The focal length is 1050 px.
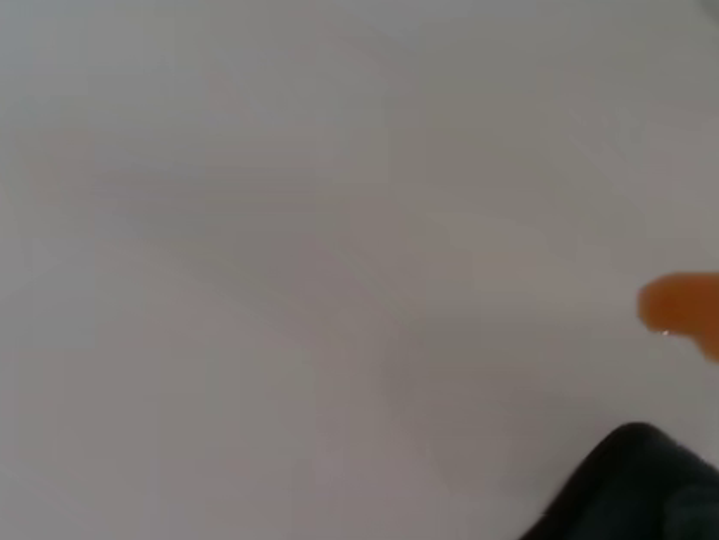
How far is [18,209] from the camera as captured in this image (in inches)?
13.67

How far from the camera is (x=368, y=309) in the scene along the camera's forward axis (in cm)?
31.9

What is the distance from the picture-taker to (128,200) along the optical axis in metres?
0.351

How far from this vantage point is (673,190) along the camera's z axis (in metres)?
0.355

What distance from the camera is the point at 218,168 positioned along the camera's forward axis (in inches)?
14.25

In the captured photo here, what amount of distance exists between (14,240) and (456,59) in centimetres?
17.4

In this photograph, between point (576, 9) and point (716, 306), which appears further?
point (576, 9)

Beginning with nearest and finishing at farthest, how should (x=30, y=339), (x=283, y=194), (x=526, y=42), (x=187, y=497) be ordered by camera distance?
(x=187, y=497) < (x=30, y=339) < (x=283, y=194) < (x=526, y=42)

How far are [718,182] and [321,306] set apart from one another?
5.73 inches

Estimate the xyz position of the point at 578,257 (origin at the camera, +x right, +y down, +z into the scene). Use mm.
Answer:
(70, -4, 334)

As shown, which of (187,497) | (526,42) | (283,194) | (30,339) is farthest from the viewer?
(526,42)

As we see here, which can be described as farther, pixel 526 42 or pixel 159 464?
pixel 526 42

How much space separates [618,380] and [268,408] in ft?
0.332

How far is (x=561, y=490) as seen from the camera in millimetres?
275

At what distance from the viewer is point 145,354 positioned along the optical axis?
0.308 metres

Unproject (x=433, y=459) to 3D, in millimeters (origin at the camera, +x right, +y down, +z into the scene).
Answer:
(20, 52, 283)

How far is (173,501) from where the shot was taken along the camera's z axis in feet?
0.902

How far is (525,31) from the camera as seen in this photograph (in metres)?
0.416

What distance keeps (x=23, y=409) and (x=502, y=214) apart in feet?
0.524

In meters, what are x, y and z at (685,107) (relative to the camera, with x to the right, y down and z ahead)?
(0.120, -0.059, 0.385)

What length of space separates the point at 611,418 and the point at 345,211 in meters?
0.112

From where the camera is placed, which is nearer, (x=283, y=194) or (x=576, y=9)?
(x=283, y=194)

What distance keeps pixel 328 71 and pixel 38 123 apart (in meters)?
0.104
